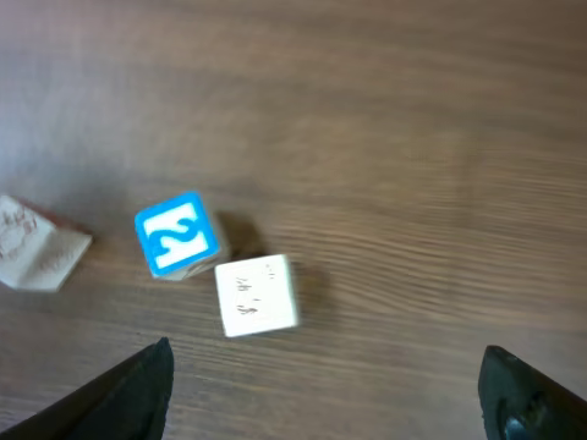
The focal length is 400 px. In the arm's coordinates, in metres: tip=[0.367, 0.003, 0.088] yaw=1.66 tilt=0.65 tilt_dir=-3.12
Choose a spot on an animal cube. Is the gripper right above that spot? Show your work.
Animal cube: at (25, 246)
Where the gripper would land: (315, 336)
Offset right in the picture: about -0.123 m
Offset up in the picture: about 0.037 m
Picture right, in the arm's axes = (cos(yaw), sin(yaw)) = (cos(1.66), sin(1.66)) = (-0.089, 0.996)
Picture up, in the arm's axes = (-sin(yaw), cos(yaw)) = (-0.996, -0.089)
Move = offset right * picture right + offset up * picture up = -0.123 * (-0.089, 0.996) + 0.037 * (-0.996, -0.089) = (-0.026, -0.126) m
Goal = tip + move = (0.367, 0.003) + (-0.026, -0.126) = (0.341, -0.123) m
Length of the move = sqrt((-0.026)^2 + (-0.126)^2) = 0.129 m
Lined up (within 0.02 m)? 0.129 >= 0.02, so no
